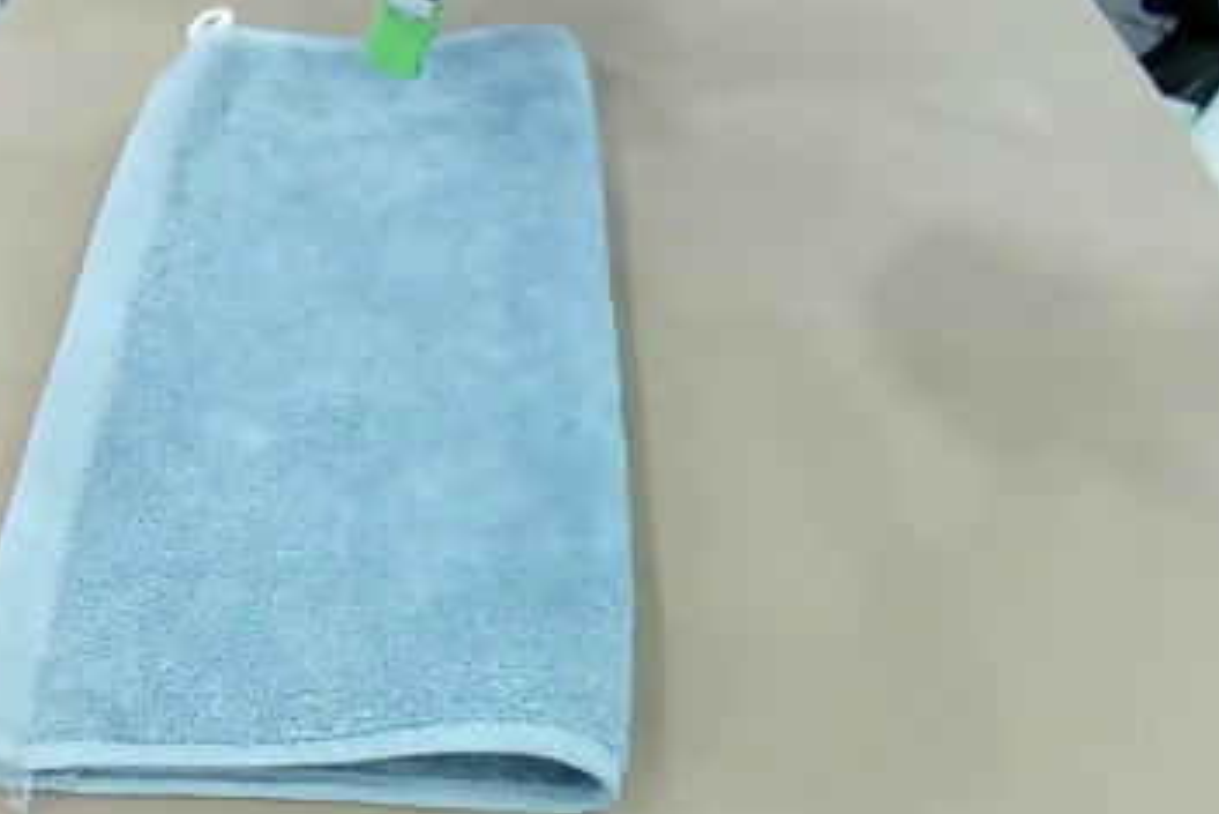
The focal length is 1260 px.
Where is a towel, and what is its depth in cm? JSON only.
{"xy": [309, 559], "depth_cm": 34.6}
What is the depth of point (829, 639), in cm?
35.0
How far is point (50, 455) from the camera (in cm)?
35.9
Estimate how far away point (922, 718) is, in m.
0.337
